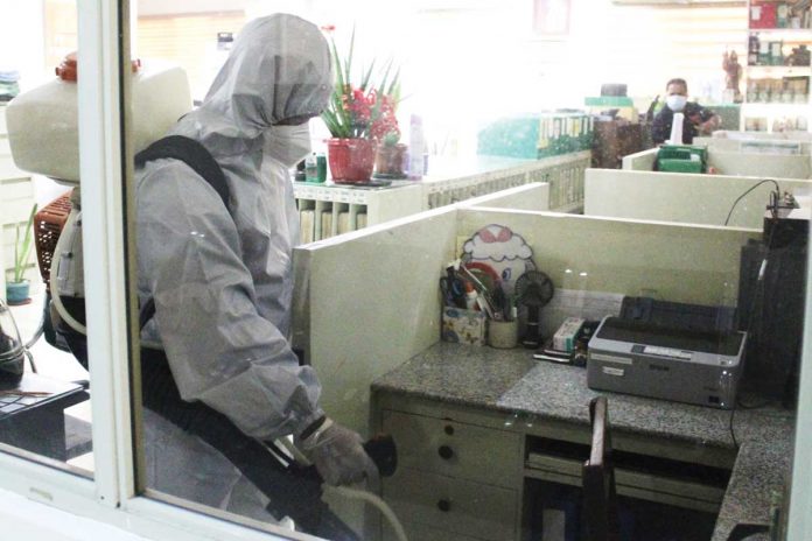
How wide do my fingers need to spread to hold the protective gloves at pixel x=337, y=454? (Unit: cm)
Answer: 11.7
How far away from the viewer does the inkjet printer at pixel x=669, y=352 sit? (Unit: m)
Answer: 2.919
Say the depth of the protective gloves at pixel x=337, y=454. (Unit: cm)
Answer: 267.8
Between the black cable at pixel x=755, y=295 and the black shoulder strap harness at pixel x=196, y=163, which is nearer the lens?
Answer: black shoulder strap harness
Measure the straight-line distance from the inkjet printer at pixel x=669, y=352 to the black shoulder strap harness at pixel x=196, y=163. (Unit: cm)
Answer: 116.1
